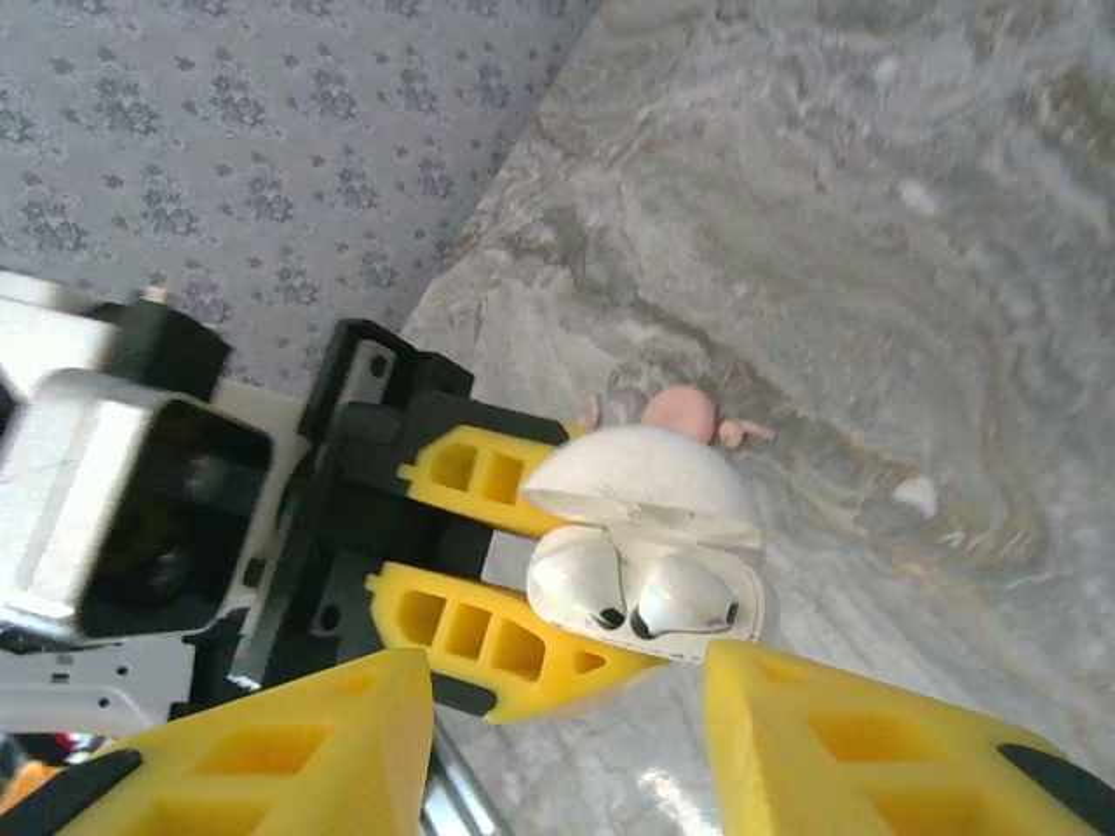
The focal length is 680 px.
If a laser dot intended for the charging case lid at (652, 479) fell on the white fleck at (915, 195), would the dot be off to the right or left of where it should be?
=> right
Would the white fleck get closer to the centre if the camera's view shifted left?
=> no
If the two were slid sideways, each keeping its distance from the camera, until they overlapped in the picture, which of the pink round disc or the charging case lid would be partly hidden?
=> the pink round disc
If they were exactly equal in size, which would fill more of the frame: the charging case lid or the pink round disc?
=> the charging case lid
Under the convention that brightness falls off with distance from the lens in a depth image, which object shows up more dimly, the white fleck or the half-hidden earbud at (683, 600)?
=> the white fleck
